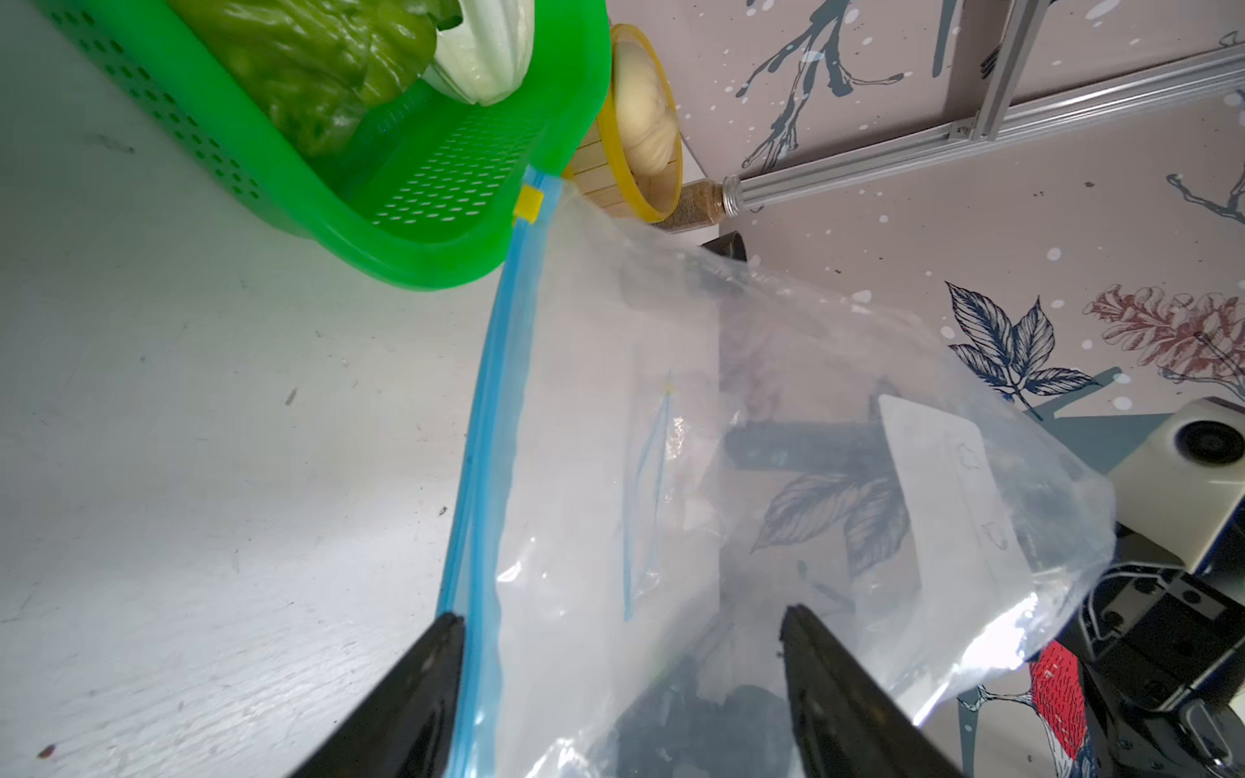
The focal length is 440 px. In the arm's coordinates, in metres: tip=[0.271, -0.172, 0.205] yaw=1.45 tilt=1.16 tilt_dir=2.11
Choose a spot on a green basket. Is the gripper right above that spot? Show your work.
Green basket: pixel (408, 203)
Where the gripper would land: (227, 538)
Gap right in the picture ≈ 0.045 m
Gap up in the picture ≈ 0.153 m
Picture right, in the arm's axes = (cos(yaw), sin(yaw)) = (cos(1.45), sin(1.45)) = (0.121, 0.993)
Picture up, in the arm's axes = (-sin(yaw), cos(yaw)) = (-0.993, 0.121)
Move = gap right × picture right + gap up × picture up = 0.045 × (0.121, 0.993) + 0.153 × (-0.993, 0.121) = (-0.146, 0.063) m
Goal = tip + move = (0.271, -0.172) + (-0.146, 0.063) = (0.125, -0.109) m
Distance to move = √((-0.146)² + 0.063²) = 0.159 m
Lined up (within 0.02 m)? 0.159 ≥ 0.02, so no
